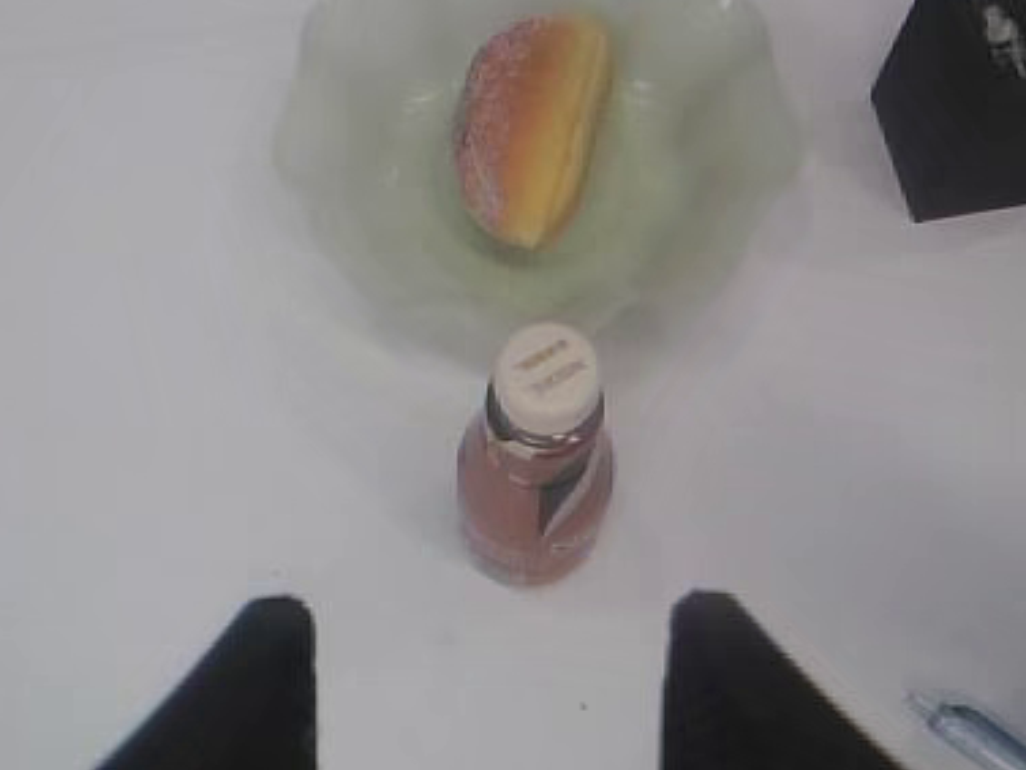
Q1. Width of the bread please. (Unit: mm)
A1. 59

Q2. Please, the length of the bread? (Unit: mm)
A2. 103

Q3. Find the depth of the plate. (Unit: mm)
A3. 600

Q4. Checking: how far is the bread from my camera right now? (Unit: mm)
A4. 562

